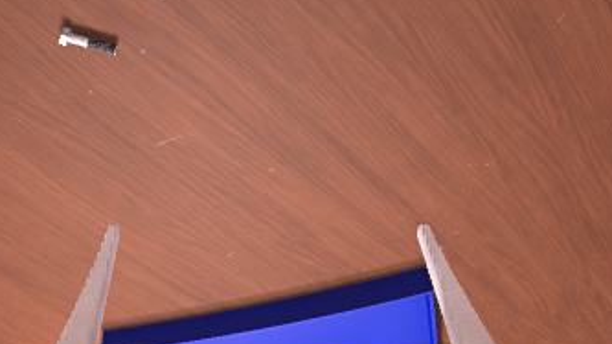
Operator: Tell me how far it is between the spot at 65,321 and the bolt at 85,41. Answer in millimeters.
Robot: 230 millimetres
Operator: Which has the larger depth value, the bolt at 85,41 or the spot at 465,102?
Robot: The spot at 465,102
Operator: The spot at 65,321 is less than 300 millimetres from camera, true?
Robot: No
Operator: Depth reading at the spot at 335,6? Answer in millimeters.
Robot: 243 millimetres
